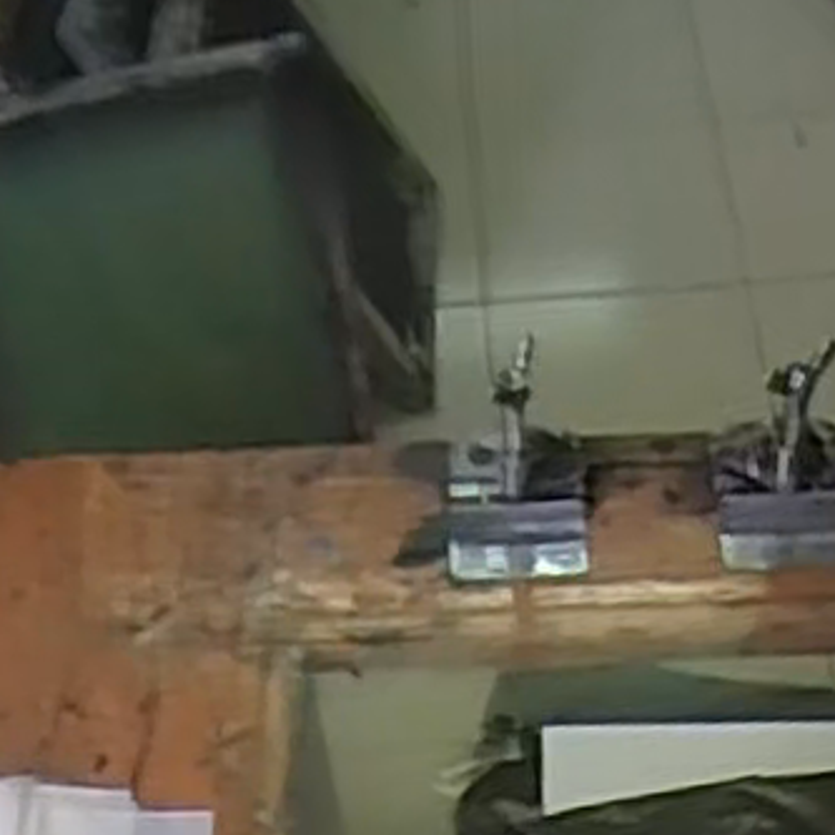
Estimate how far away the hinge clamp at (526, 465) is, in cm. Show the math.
Edge pixels: (523, 336), (523, 581)
Actual size ≈ 10.6 cm
Apparent size = 581 − 336 = 245 px
Focal length ≈ 1790 px
Depth = focal length × actual size / apparent size = 1790 × 10.6 / 245 = 77.4 cm
